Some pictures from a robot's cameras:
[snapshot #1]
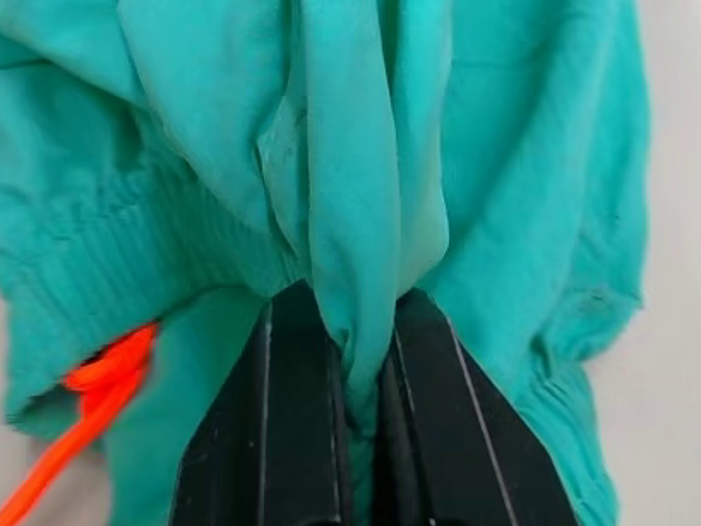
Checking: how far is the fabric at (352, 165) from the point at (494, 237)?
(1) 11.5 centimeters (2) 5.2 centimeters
(2) 5.2 centimeters
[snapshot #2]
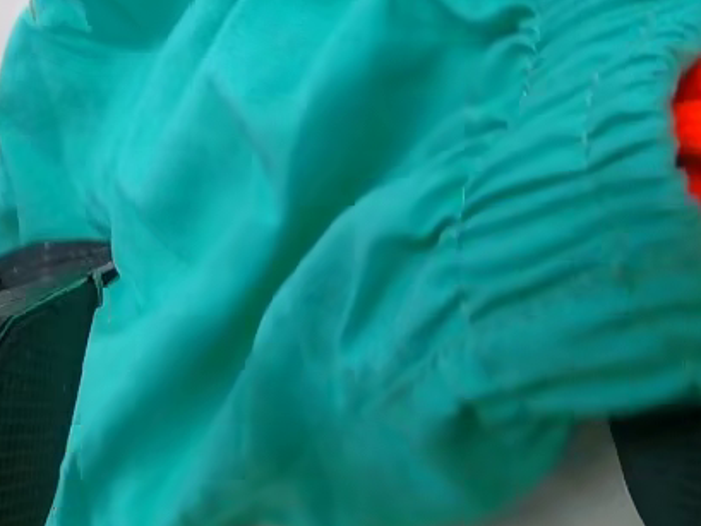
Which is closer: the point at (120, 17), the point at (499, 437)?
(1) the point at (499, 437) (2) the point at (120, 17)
(1) the point at (499, 437)
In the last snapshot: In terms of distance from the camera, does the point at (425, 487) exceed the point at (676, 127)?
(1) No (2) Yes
(2) Yes
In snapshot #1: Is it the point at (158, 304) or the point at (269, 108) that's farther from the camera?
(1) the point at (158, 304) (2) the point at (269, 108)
(1) the point at (158, 304)
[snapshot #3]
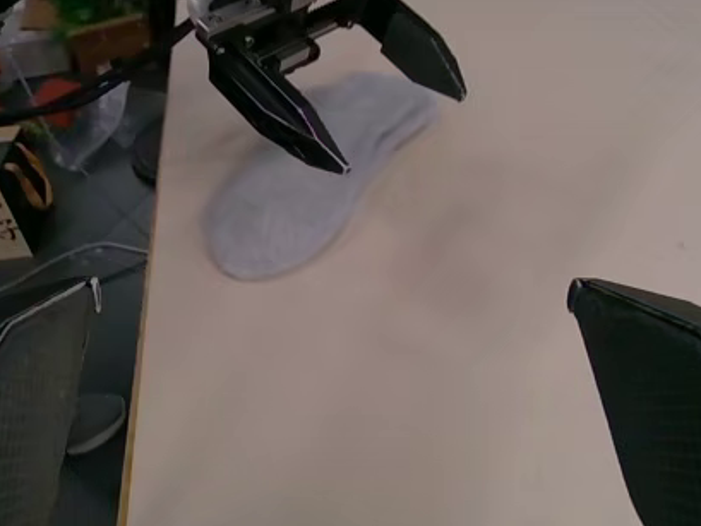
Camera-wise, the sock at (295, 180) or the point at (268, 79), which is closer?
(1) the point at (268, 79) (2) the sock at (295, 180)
(1) the point at (268, 79)
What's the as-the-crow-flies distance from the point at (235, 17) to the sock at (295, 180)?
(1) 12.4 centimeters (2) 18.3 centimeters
(1) 12.4 centimeters
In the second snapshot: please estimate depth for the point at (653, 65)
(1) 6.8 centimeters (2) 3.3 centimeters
(1) 6.8 centimeters
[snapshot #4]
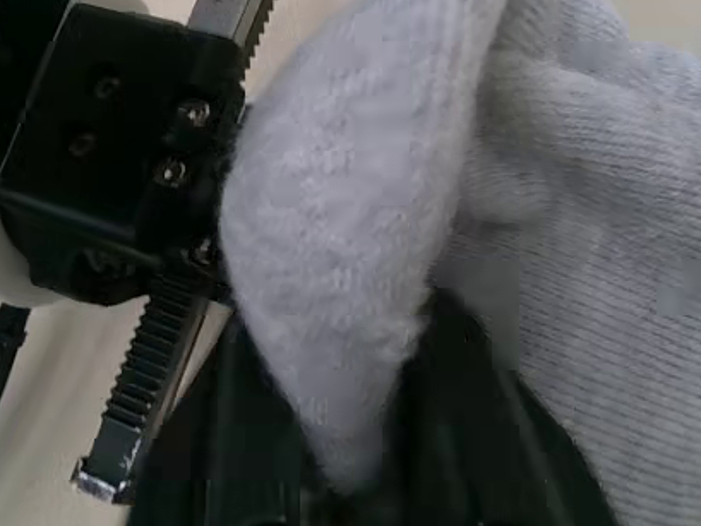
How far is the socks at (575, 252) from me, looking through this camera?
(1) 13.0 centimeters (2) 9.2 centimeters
(2) 9.2 centimeters
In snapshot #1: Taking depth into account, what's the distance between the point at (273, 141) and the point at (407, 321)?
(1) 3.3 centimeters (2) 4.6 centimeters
(1) 3.3 centimeters
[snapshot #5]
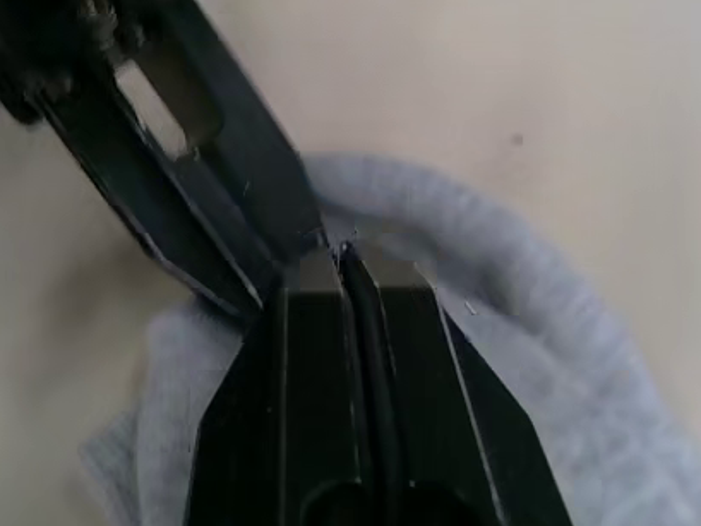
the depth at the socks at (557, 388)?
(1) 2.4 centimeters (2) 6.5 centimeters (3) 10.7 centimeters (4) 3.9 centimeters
(3) 10.7 centimeters
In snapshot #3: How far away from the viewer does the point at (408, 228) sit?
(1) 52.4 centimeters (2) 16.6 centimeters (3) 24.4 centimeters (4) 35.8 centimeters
(4) 35.8 centimeters
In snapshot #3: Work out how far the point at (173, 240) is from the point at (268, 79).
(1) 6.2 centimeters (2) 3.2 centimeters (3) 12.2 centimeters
(3) 12.2 centimeters
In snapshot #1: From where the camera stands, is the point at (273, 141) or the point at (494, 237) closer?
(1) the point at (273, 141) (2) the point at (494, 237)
(1) the point at (273, 141)
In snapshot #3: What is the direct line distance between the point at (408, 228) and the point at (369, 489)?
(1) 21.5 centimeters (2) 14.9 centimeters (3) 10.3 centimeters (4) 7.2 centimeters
(2) 14.9 centimeters
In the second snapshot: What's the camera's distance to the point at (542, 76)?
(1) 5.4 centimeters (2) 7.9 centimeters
(2) 7.9 centimeters
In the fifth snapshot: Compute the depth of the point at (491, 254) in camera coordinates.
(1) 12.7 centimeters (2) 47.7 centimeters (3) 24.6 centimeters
(1) 12.7 centimeters
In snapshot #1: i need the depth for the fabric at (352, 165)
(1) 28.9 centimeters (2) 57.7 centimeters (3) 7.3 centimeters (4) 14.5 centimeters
(3) 7.3 centimeters
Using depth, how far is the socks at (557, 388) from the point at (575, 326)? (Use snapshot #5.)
1.3 centimeters
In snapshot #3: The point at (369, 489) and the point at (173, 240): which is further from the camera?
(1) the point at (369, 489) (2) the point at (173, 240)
(2) the point at (173, 240)
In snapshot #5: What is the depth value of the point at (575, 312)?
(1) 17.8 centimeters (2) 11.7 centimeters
(2) 11.7 centimeters
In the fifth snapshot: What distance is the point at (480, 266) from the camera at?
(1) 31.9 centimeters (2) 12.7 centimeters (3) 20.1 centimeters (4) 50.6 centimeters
(2) 12.7 centimeters
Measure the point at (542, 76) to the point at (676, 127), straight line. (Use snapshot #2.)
1.8 centimeters
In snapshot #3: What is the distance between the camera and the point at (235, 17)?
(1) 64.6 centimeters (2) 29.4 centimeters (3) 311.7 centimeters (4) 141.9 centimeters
(2) 29.4 centimeters
